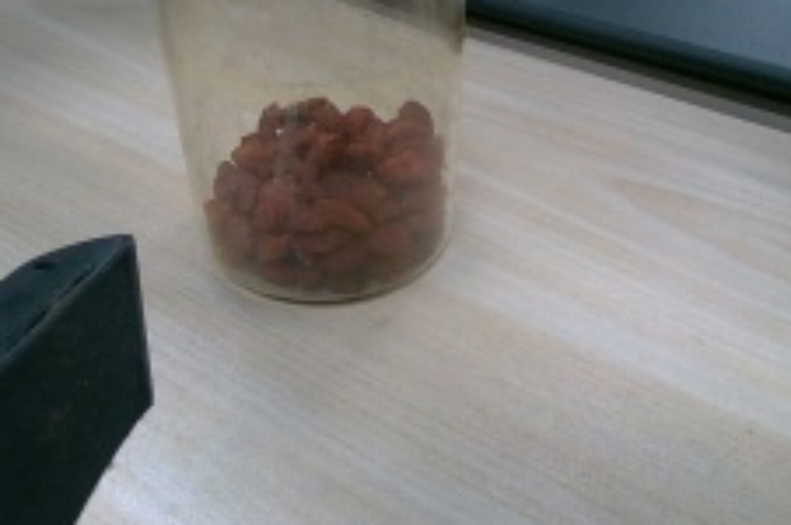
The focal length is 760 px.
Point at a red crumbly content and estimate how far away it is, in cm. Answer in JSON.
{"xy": [323, 211], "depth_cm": 16.4}
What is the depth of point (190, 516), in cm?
13.7
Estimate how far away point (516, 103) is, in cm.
25.3
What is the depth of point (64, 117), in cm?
24.2
